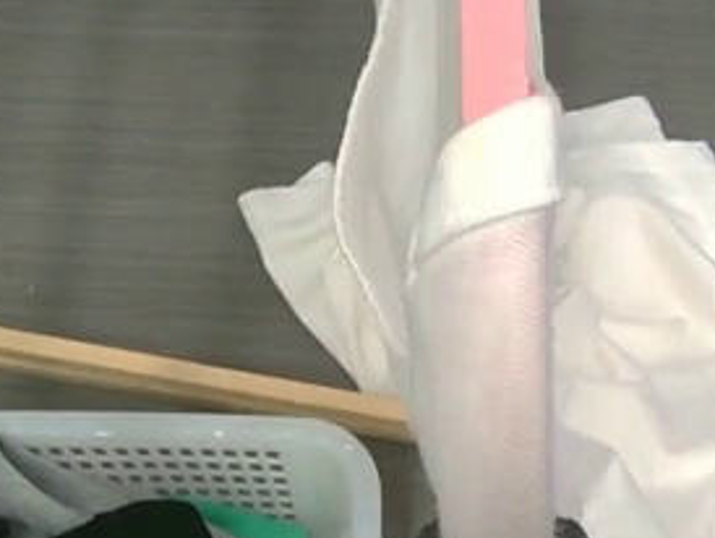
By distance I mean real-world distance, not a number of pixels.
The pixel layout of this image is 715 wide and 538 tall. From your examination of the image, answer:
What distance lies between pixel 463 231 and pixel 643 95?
0.625 meters

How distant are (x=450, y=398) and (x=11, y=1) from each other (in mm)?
716

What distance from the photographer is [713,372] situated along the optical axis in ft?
1.850

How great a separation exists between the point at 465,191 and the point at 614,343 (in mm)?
492

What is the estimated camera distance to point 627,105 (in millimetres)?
669

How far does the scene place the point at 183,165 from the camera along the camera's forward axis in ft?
2.267

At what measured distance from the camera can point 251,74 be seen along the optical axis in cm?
71.8

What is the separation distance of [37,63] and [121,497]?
333 mm

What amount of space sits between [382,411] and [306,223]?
12.9 centimetres

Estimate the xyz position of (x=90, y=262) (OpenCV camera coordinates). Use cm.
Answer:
(-16.0, -0.2, 66.5)

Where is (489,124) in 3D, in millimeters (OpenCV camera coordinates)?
(14, -15, 110)

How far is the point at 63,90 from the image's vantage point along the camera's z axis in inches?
28.41

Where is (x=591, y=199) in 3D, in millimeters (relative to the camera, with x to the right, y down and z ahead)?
(141, -42, 613)

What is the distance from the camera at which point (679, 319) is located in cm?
57.9

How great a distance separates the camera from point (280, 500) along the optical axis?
1.778 feet

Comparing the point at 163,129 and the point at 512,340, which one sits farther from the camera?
the point at 163,129

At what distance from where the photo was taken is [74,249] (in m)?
0.670

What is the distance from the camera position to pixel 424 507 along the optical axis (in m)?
0.580

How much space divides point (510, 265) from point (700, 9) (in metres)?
0.681
